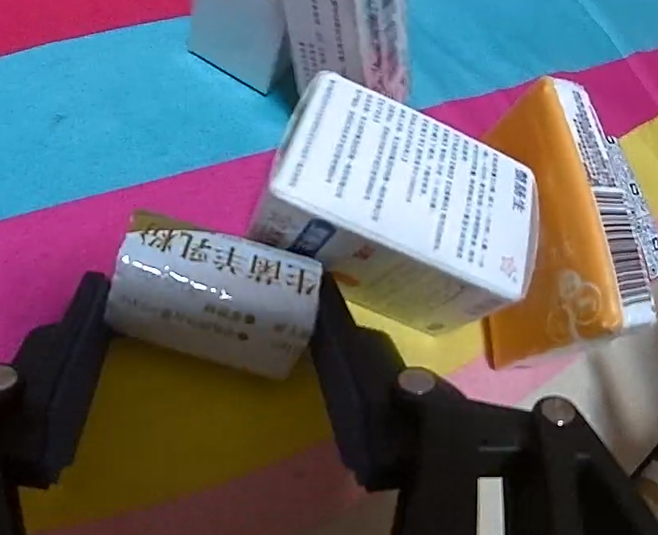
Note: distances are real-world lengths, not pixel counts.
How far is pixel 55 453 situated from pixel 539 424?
80mm

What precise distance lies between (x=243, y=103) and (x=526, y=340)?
11.0cm

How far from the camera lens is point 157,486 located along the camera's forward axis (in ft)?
0.35

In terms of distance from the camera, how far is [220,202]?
0.14m

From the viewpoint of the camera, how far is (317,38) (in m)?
0.12

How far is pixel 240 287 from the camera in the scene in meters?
0.10

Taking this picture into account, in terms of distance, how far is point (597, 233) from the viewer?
0.11 m

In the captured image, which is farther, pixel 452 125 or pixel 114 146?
pixel 452 125

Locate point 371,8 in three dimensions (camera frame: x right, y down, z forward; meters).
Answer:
(0.013, -0.061, 0.108)

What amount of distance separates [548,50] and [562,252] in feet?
0.49

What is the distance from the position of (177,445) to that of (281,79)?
0.379 ft

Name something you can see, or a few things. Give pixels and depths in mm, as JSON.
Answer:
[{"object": "larger white carton", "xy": [396, 202], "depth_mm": 106}, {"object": "blue-topped carton", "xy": [343, 0], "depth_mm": 102}, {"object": "orange carton", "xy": [557, 234], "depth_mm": 117}, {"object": "plain white box", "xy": [235, 24], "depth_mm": 128}]

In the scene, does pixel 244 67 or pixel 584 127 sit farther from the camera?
pixel 244 67

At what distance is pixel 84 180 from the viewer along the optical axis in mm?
123

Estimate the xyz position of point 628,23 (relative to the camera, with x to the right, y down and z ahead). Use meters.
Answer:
(0.216, -0.144, 0.266)

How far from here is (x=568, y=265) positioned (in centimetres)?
11.3

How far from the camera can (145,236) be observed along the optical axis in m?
0.10

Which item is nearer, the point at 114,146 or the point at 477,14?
the point at 114,146
